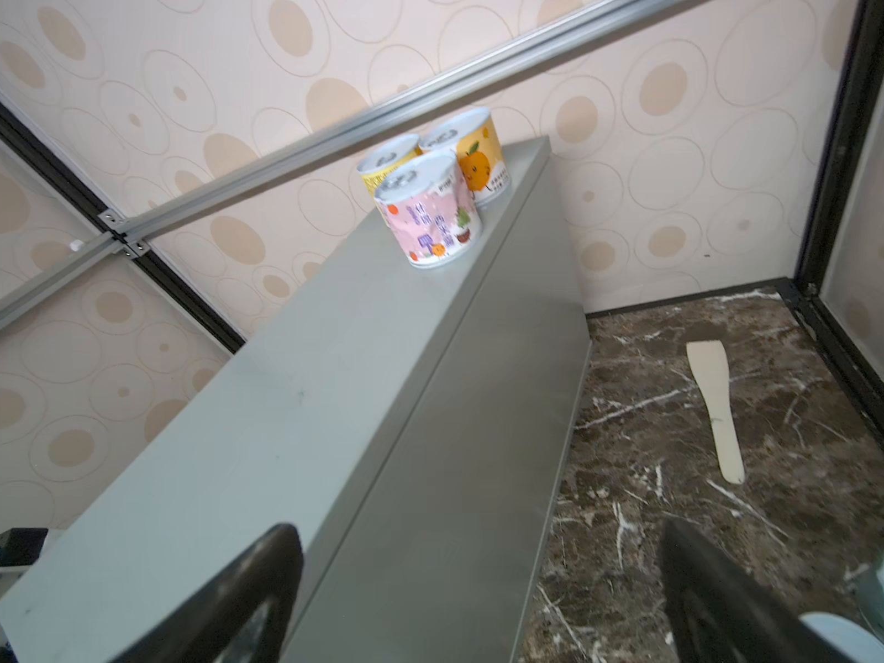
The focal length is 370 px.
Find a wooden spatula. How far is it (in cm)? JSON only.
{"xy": [706, 353], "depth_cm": 56.8}
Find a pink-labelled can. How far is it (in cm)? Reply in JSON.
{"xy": [422, 196], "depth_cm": 27.8}
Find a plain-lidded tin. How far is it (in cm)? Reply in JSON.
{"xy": [400, 148], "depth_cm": 38.6}
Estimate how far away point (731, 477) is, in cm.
44.6
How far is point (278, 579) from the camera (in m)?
0.085
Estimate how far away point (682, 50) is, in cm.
46.1
